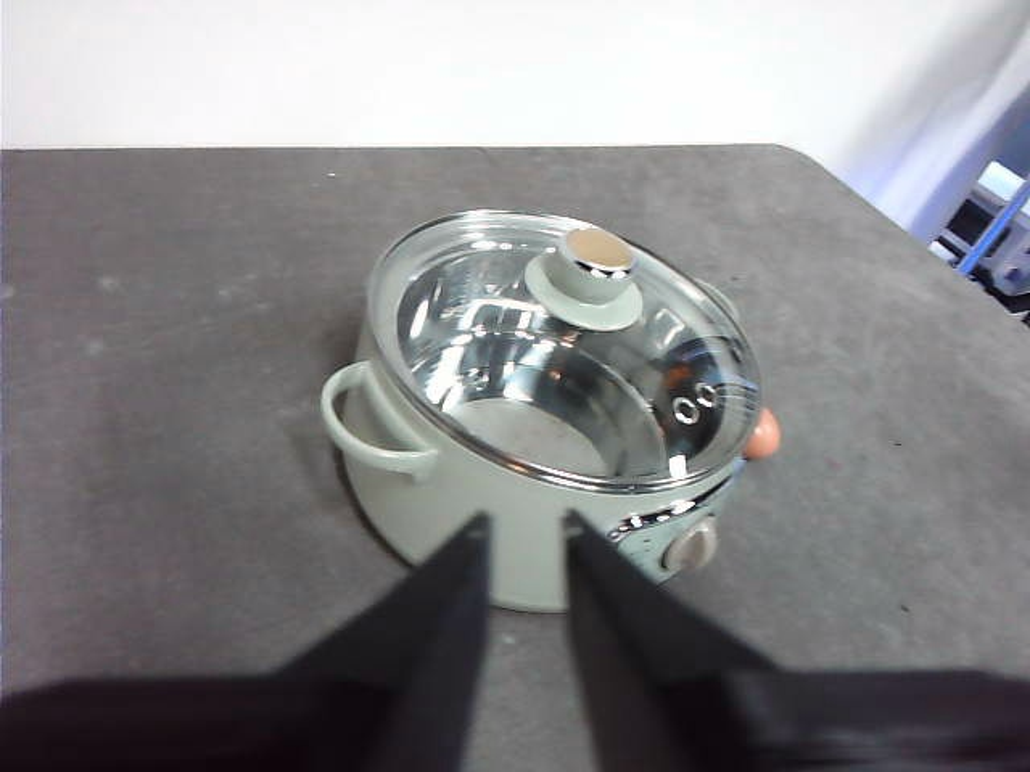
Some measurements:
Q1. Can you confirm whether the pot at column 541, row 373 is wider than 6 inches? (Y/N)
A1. Y.

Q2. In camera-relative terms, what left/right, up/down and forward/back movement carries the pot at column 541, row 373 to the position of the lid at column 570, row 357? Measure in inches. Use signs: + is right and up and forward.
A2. [0.8, 0.5, -0.4]

